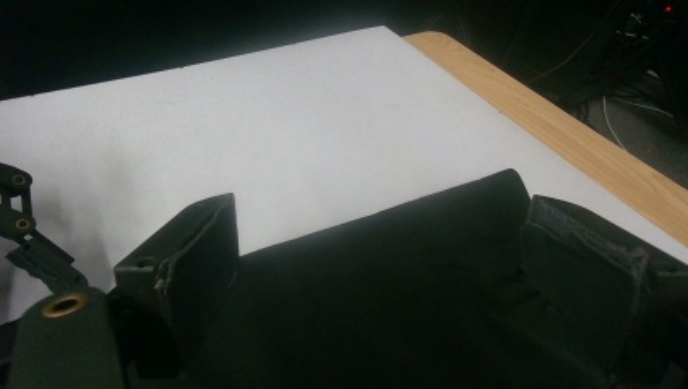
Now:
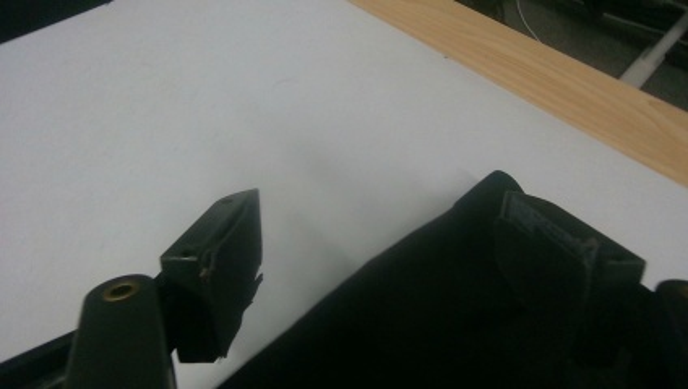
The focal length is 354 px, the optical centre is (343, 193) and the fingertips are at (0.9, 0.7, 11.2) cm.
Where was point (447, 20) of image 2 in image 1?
[510, 94]
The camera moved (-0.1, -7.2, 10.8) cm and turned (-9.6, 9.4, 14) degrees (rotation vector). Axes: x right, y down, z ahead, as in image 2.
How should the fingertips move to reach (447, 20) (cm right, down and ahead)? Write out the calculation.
Match in image 1: (510, 94)
Lens distortion: small
Corrected for the turn = (510, 94) rotated by (9.6, -9.4, -14) degrees = (417, 2)
Disparity in x = 417 - 447 = -30 px
Pixels from centre = 417 - 343 = 74 px
Depth = (focal length × move right - pixels from centre × move ahead) / disparity = (354 × (-0.1) - 74 × 10.8) / (-30) = (-35.4 - 799.2) / (-30) = -834.6 / (-30) = 27.8 cm
Right of the camera ≈ 8.2 cm
Down from the camera ≈ -13.8 cm
From the fingertips = (right, down, depth) - fingertips = (8.2, -13.8, 27.8) - (0.9, 0.7, 11.2) = (7.3, -14.5, 16.6) cm
Between the fingers? no
